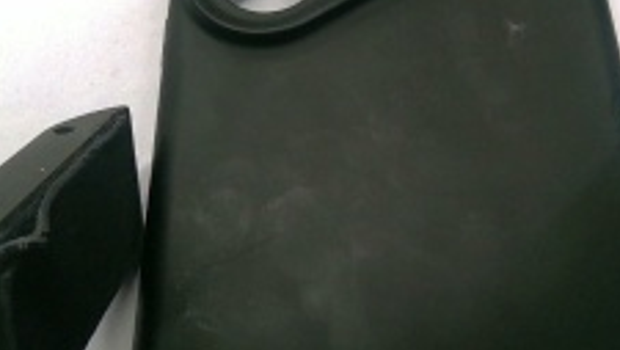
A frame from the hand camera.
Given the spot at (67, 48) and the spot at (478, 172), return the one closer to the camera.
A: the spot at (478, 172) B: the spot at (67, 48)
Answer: A: the spot at (478, 172)
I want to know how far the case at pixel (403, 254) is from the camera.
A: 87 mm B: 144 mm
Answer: A: 87 mm
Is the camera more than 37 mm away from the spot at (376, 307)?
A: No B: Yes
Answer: B: Yes
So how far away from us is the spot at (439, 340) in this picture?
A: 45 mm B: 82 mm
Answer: B: 82 mm
